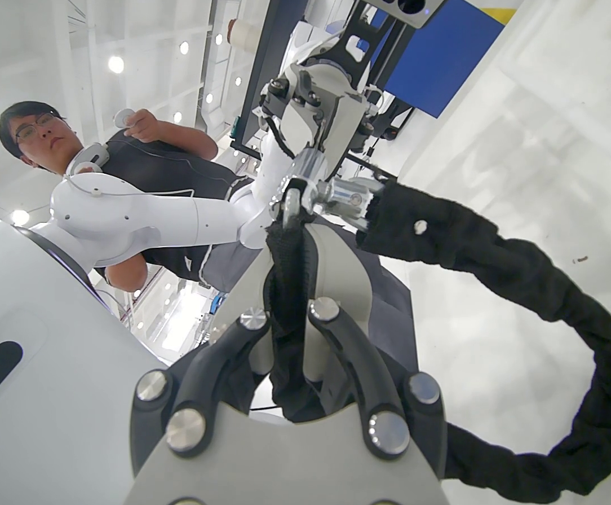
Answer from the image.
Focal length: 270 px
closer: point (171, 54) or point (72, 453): Point (72, 453)
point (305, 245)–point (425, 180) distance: 0.520 meters
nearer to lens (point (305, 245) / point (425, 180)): Point (305, 245)
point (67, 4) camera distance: 2.606 meters
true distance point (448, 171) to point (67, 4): 4.496 meters
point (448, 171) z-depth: 0.478 meters
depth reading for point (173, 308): 4.289 meters
